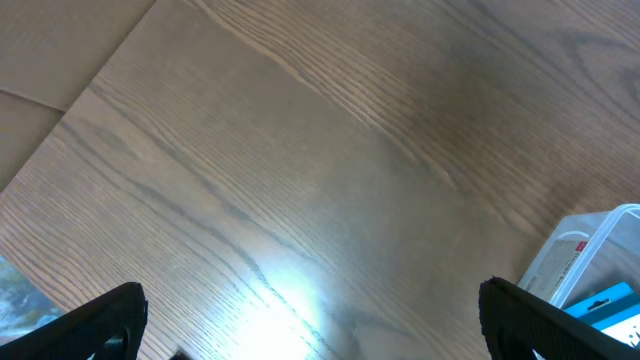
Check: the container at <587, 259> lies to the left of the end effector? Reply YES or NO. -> NO
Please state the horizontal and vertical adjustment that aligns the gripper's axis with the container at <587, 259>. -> 0.252 m right, 0.130 m down
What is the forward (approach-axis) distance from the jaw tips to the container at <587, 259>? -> approximately 0.171 m
